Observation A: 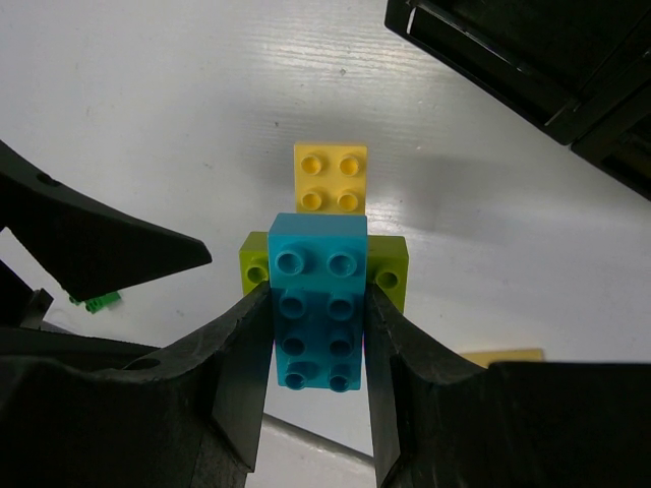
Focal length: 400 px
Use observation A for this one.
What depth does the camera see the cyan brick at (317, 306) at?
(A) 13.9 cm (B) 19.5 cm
(A) 13.9 cm
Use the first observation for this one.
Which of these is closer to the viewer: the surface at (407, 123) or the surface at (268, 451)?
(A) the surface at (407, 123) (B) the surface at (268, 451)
(A) the surface at (407, 123)
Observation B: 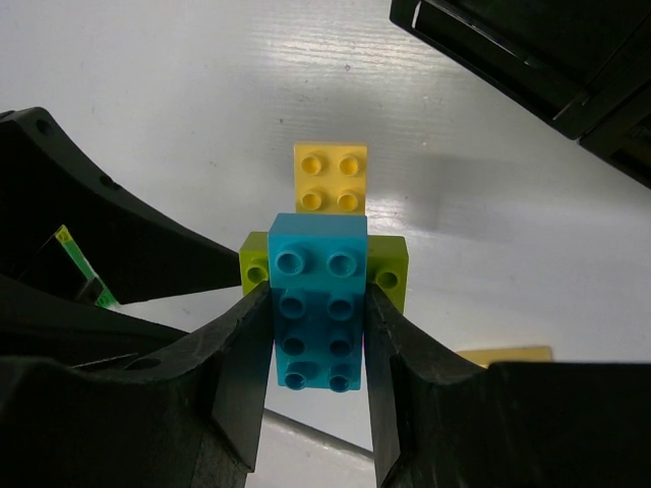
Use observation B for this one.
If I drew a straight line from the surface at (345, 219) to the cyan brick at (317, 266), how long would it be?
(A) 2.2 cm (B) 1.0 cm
(A) 2.2 cm
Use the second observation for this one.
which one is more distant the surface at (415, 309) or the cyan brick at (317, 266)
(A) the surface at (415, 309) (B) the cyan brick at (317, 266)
(A) the surface at (415, 309)
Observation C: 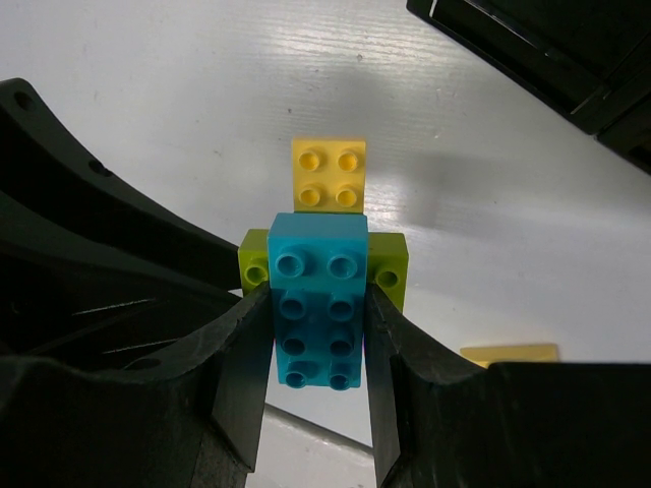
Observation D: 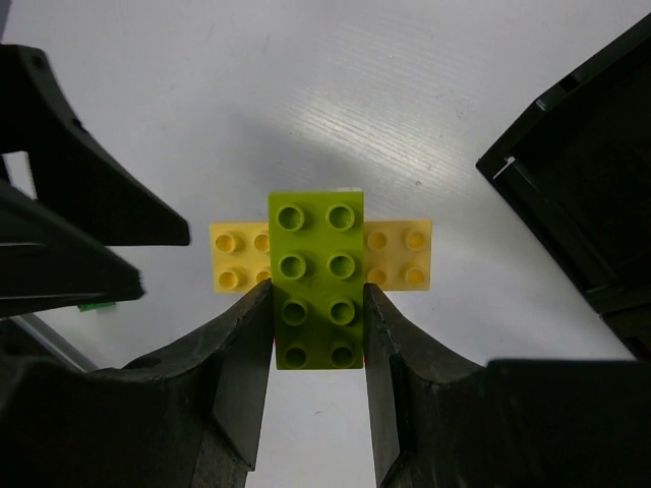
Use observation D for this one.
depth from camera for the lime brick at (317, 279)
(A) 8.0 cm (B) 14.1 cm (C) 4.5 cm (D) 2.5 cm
(B) 14.1 cm
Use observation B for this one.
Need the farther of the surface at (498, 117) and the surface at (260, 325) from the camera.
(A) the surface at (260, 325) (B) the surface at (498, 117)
(B) the surface at (498, 117)
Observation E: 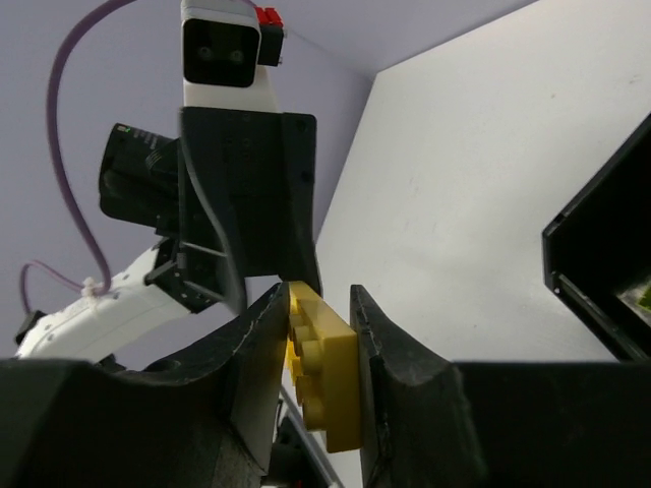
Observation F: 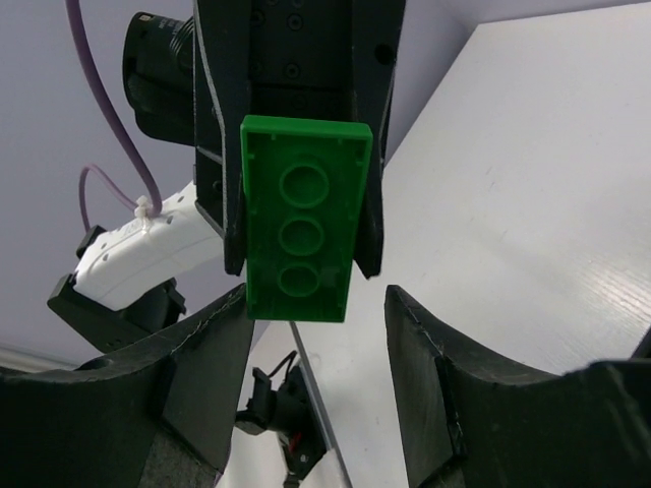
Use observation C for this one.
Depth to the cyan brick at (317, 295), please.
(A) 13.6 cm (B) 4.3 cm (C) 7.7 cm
(A) 13.6 cm
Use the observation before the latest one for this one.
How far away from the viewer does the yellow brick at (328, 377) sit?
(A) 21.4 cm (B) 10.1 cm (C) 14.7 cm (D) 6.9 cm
(B) 10.1 cm
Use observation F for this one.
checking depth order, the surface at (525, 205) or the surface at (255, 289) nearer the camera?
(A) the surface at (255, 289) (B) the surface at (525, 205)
(A) the surface at (255, 289)
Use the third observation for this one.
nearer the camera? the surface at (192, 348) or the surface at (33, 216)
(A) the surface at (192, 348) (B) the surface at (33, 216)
(A) the surface at (192, 348)
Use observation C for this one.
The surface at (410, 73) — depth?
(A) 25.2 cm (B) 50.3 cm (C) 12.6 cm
(A) 25.2 cm
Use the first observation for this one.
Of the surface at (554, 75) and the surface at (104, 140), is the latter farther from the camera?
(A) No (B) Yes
(B) Yes
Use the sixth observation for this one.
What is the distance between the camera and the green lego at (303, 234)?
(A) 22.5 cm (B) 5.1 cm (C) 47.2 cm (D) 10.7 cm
(D) 10.7 cm
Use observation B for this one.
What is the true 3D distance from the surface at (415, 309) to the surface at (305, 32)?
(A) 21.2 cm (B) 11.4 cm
(A) 21.2 cm
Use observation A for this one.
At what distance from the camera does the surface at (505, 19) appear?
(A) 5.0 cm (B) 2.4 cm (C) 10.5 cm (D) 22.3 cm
(D) 22.3 cm
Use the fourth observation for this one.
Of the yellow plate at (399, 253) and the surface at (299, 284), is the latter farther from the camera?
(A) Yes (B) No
(B) No
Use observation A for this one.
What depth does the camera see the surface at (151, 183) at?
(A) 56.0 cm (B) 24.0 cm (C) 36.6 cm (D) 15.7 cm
(C) 36.6 cm
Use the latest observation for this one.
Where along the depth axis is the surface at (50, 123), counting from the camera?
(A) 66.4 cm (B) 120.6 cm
(A) 66.4 cm
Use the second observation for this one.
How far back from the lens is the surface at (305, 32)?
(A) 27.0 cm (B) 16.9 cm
(A) 27.0 cm
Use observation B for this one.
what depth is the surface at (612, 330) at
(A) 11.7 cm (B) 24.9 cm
(B) 24.9 cm
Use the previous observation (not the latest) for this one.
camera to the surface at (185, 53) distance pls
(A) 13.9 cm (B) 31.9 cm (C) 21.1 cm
(C) 21.1 cm
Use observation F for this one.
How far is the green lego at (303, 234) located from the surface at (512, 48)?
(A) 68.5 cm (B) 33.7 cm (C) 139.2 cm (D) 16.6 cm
(A) 68.5 cm
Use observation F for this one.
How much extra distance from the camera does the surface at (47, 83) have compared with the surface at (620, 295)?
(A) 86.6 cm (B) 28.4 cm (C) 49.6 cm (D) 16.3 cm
(B) 28.4 cm
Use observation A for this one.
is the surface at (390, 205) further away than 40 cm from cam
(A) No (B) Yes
(A) No
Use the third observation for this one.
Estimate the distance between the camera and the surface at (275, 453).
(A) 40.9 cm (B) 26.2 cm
(A) 40.9 cm
